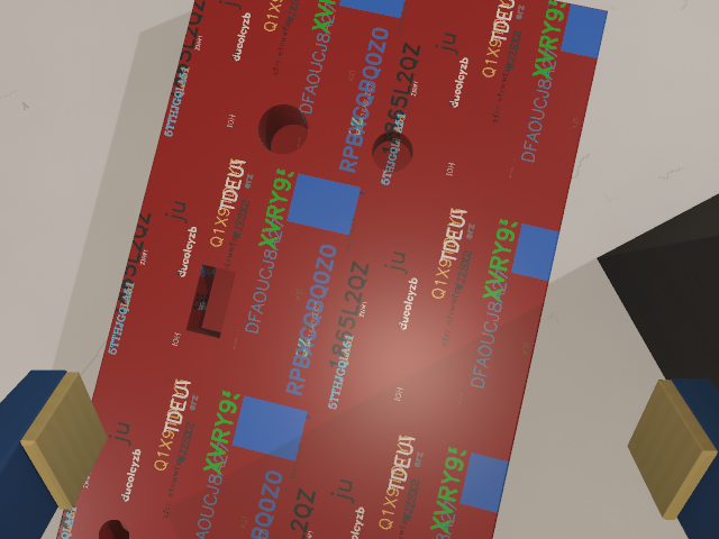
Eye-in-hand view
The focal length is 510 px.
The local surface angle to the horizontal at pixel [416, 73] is 0 degrees.
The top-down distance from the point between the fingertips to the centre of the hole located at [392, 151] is 2 in.
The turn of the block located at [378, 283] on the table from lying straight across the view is 77 degrees.
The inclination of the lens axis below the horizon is 86 degrees.
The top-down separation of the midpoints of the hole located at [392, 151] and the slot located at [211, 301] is 2 in.
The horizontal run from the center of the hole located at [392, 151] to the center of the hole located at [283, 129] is 1 in.
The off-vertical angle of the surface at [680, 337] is 0 degrees.
